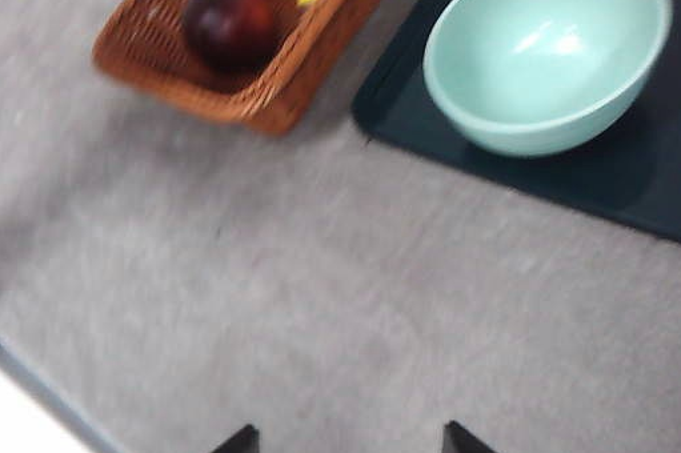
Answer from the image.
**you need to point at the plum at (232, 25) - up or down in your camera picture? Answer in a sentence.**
Nudge it up.

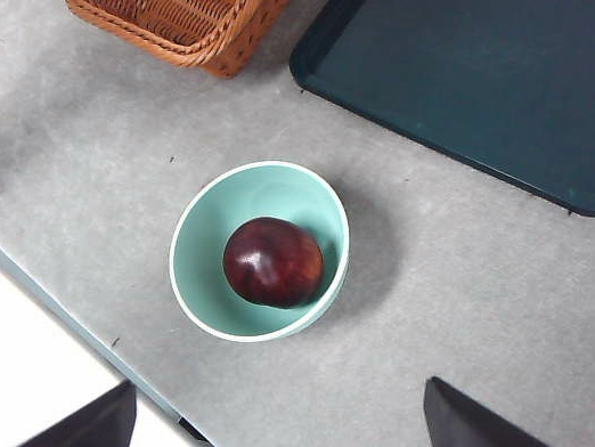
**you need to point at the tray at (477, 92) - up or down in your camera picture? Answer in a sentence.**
Nudge it up.

